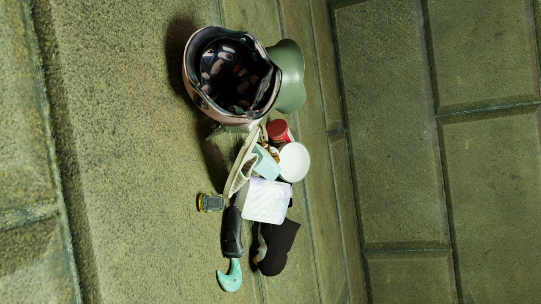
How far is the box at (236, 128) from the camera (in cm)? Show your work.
Edge pixels: (204, 139), (260, 119)
Physical size ≈ 16.4 cm
Apparent size = √((260 - 204)² + (139 - 119)²) = 59 px
Focal length ≈ 390 px
Distance from the camera = focal length · physical size / apparent size = 390 · 16.4 / 59 = 108.4 cm
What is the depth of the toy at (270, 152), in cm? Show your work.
Edge pixels: (261, 141), (280, 160)
Physical size ≈ 8.9 cm
Apparent size = √((280 - 261)² + (160 - 141)²) = 27 px
Distance from the camera = focal length · physical size / apparent size = 390 · 8.9 / 27 = 128.6 cm
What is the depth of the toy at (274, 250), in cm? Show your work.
Edge pixels: (286, 217), (264, 275)
Physical size ≈ 19.4 cm
Apparent size = √((286 - 264)² + (275 - 217)²) = 62 px
Distance from the camera = focal length · physical size / apparent size = 390 · 19.4 / 62 = 122.0 cm
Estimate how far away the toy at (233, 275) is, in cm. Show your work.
Edge pixels: (231, 258), (231, 292)
Physical size ≈ 9.2 cm
Apparent size = 292 - 258 = 34 px
Distance from the camera = focal length · physical size / apparent size = 390 · 9.2 / 34 = 105.5 cm
